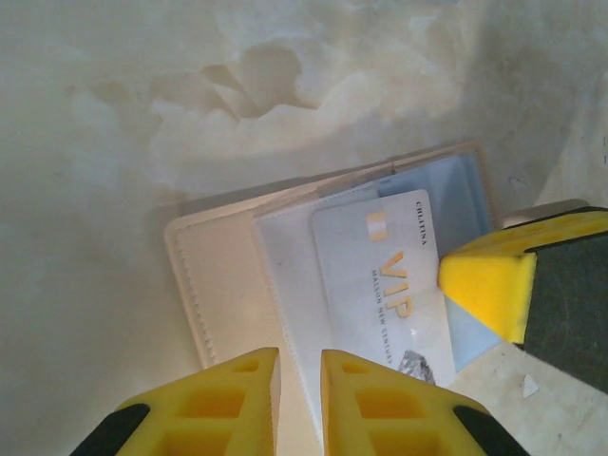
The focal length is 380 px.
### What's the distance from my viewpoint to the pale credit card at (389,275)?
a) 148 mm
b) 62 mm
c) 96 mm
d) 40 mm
a

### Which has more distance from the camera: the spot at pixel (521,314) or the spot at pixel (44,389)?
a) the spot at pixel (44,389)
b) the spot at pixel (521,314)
b

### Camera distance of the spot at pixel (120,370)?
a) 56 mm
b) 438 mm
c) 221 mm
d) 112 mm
d

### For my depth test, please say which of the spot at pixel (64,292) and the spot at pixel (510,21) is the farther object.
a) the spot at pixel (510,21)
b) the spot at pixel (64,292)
a

